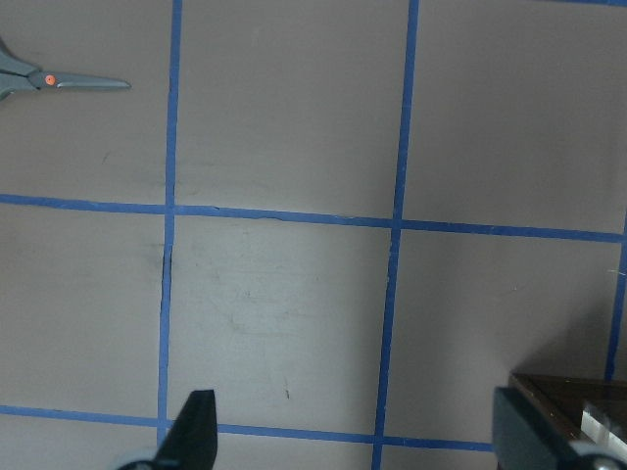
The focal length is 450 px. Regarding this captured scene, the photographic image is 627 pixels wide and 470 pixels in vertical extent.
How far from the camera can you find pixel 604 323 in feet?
1.58

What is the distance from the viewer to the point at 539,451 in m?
0.12

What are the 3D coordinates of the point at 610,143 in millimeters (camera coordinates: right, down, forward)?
(301, -93, 464)

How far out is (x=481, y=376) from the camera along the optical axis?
48.9 cm

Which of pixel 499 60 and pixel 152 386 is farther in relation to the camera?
pixel 152 386

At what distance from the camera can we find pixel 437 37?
0.46 meters

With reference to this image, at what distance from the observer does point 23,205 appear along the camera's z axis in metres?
0.48

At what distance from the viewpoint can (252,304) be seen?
19.24 inches

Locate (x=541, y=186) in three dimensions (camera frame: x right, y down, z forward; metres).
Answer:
(0.232, -0.049, 0.470)

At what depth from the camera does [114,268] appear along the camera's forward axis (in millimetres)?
489

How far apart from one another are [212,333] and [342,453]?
197mm

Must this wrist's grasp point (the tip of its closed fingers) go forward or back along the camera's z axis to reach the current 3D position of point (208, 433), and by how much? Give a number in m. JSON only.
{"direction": "back", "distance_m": 0.025}

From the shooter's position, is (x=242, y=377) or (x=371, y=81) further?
(x=242, y=377)

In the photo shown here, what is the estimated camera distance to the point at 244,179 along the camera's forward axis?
1.564ft

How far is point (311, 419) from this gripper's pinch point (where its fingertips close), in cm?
36.9

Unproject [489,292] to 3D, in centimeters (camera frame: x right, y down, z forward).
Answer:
(18.2, 6.2, 48.1)

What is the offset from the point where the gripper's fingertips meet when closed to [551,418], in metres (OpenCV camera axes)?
(0.197, 0.107, 0.243)

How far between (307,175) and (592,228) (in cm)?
30.3

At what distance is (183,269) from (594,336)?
1.460 ft

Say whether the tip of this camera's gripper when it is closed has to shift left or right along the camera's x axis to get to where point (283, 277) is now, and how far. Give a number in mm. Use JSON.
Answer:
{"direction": "left", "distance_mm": 48}

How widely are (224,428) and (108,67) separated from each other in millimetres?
407

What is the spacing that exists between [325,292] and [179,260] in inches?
6.31

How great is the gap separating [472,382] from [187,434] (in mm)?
438

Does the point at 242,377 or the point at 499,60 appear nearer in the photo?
the point at 499,60

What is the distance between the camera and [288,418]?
49.9 centimetres
